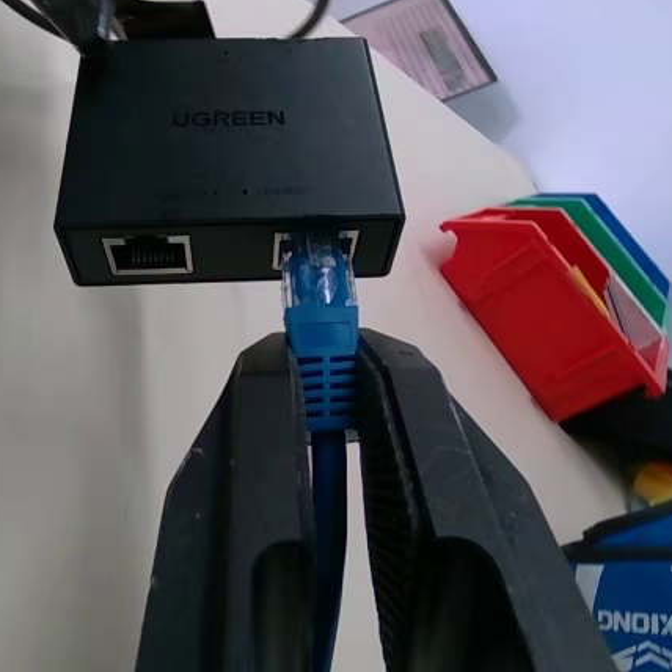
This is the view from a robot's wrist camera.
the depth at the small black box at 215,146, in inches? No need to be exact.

Looking through the camera, the small black box at 215,146 is about 5 inches away.

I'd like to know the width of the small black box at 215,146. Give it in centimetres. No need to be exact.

The small black box at 215,146 has a width of 6 centimetres.

